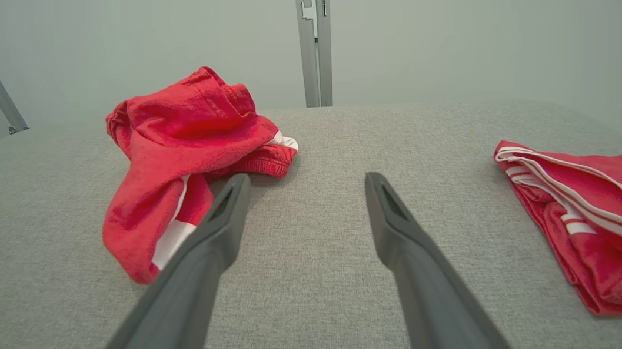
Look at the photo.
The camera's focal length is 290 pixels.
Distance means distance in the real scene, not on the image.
the point at (141, 148) ↔ the point at (189, 19) distance: 61.5 cm
the point at (415, 288) or the point at (236, 111) in front: The point at (415, 288)
more distant: the point at (36, 316) or the point at (189, 19): The point at (189, 19)
estimated 3D distance, the point at (24, 308) to the point at (271, 340): 19.8 cm
